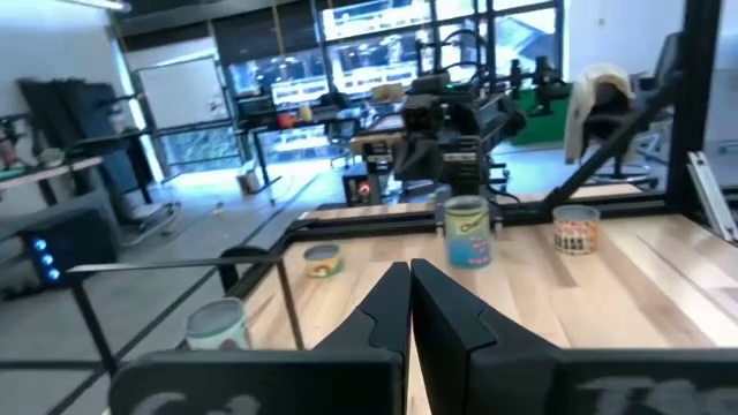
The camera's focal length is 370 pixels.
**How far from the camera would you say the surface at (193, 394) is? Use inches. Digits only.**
1.4

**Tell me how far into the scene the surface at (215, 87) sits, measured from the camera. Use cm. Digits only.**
440.7

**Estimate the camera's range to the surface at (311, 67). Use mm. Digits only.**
4227

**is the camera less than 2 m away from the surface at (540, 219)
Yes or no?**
yes

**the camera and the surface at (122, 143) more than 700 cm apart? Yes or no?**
no

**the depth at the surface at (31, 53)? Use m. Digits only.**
3.691

